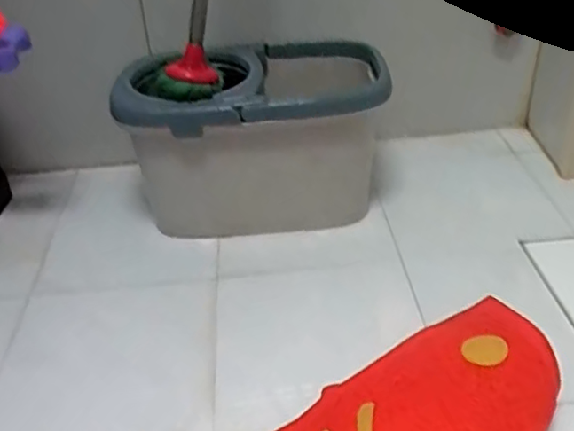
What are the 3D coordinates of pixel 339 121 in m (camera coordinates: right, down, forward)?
(0.085, -0.153, 0.994)

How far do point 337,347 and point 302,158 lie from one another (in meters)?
0.31

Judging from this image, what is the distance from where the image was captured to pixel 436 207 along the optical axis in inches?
42.07

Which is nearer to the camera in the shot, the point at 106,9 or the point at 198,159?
the point at 198,159

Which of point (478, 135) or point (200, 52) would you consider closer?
point (200, 52)

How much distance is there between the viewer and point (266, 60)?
1095 millimetres

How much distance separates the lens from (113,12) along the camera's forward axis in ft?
4.41

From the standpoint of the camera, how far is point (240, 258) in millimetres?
1011

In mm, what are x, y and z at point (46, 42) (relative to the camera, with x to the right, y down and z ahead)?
(-479, -345, 1222)

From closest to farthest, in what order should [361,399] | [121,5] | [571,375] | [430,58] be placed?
[361,399] < [571,375] < [430,58] < [121,5]

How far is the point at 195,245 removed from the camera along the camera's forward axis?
3.359 feet

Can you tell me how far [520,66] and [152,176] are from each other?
762 mm

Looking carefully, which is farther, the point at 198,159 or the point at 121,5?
the point at 121,5

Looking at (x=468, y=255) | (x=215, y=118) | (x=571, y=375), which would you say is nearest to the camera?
(x=571, y=375)

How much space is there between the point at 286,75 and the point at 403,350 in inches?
22.87

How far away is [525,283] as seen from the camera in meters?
0.94

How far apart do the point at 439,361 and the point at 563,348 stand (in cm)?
24.1

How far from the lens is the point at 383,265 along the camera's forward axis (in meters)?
0.99

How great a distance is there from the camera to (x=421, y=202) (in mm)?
1082

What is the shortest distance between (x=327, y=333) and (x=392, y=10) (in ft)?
2.02

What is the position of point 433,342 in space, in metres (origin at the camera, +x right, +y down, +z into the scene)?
(0.177, 0.154, 0.743)

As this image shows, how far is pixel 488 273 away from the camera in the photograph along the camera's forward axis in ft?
3.16

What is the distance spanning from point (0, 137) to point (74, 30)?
266mm
